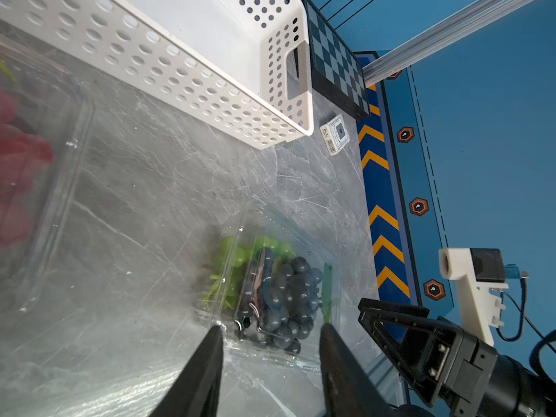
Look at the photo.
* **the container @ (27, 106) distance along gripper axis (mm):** 113
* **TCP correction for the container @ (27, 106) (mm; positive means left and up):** +172, +72
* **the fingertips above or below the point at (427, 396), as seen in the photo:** above
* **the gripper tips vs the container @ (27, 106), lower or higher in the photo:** lower
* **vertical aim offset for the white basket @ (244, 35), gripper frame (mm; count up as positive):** +144
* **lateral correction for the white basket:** left
